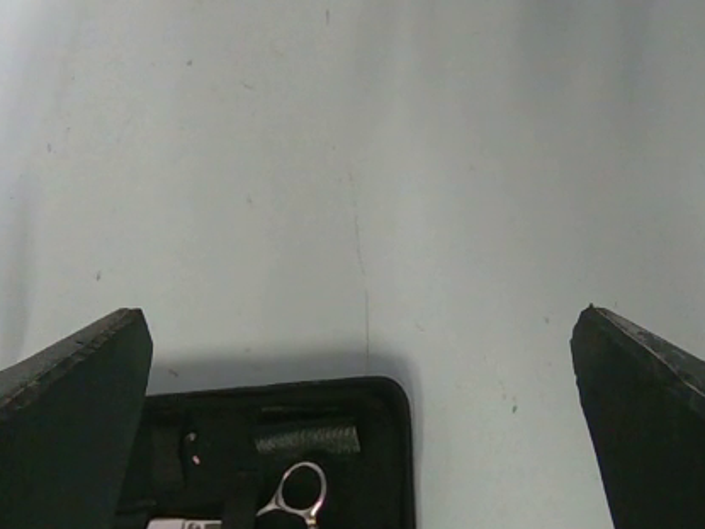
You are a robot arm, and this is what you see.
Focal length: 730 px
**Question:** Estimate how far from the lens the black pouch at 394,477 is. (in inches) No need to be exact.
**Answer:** 13

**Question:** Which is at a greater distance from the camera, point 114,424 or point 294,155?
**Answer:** point 294,155

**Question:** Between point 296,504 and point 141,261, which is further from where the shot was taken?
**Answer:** point 141,261

